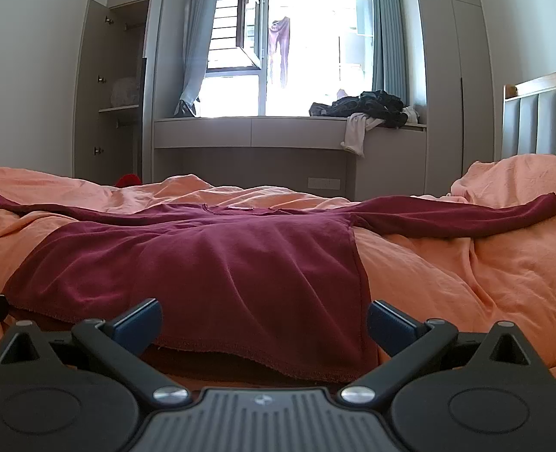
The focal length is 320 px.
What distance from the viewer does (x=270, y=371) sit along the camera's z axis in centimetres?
25.2

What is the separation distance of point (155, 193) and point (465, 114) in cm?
194.8

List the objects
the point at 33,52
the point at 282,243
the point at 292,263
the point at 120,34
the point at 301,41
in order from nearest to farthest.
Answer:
the point at 292,263, the point at 282,243, the point at 33,52, the point at 120,34, the point at 301,41

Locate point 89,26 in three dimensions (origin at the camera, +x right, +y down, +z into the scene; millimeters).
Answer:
(-1362, -1464, 1709)

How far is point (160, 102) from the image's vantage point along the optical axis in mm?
2040

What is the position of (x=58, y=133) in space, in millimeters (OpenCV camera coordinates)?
(-1430, -608, 1674)

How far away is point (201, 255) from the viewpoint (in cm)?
32.2

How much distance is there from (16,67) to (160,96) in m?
1.054

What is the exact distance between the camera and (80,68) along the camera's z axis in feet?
5.736

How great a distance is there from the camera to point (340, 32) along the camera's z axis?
256.6 cm

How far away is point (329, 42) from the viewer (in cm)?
259.9

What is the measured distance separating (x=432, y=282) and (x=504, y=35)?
216.0cm

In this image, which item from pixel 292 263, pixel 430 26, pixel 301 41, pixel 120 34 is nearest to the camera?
pixel 292 263

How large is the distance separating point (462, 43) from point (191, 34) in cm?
208.3

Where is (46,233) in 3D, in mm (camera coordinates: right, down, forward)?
(-322, 11, 363)

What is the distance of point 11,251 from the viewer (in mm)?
335

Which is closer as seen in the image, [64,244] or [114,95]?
[64,244]

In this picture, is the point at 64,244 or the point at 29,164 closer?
the point at 64,244

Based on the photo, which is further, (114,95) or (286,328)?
(114,95)

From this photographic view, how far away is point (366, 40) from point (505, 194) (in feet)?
8.440

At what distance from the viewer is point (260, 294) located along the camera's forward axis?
0.278m

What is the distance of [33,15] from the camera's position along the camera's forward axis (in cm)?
118.9

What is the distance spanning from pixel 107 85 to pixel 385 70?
85.23 inches
